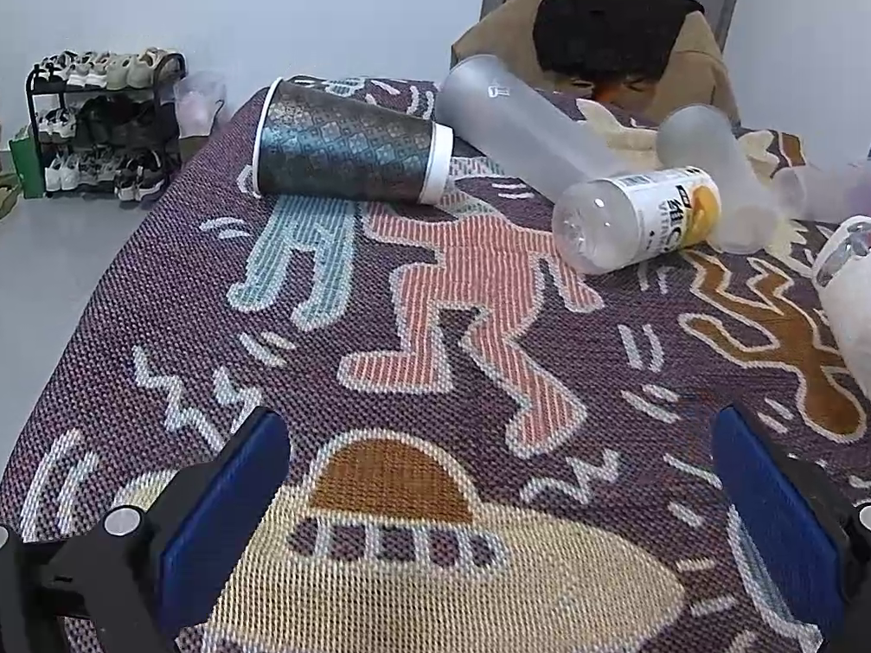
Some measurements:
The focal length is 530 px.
[request] Which is the shorter object by length in real life, the dark patterned cup or the dark garment at x=596, y=28?
[reply] The dark patterned cup.
[request] Which horizontal direction in the frame leads the dark patterned cup to the dark garment at x=596, y=28?
[reply] Right.
[request] The dark garment at x=596, y=28 doesn't move. Which direction in the frame, up or down, does the dark patterned cup have to travel to reach it?
[reply] Up.
[request] The dark garment at x=596, y=28 is where the dark patterned cup needs to go. Does it have to move closer to the camera or farther from the camera?
[reply] Farther.
